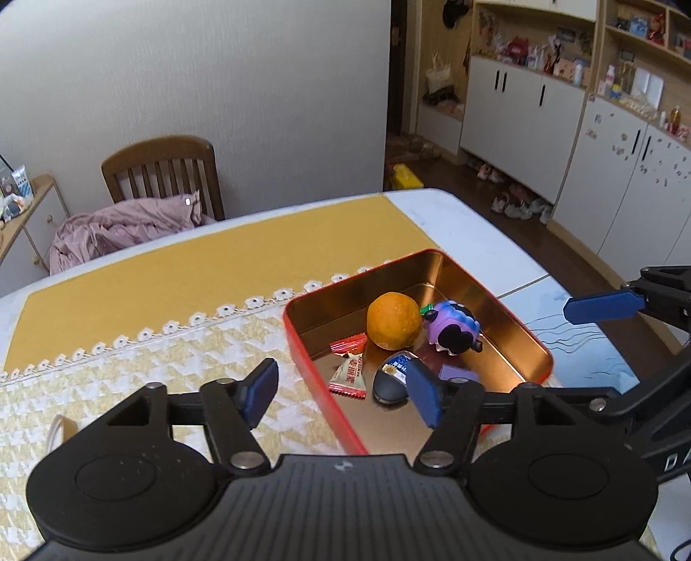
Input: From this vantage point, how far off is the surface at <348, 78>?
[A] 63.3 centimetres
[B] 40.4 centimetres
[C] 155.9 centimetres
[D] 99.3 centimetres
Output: D
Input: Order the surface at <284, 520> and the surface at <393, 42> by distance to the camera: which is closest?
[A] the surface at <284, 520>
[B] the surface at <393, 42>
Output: A
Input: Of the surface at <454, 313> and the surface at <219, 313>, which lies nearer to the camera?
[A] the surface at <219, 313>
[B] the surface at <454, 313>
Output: B
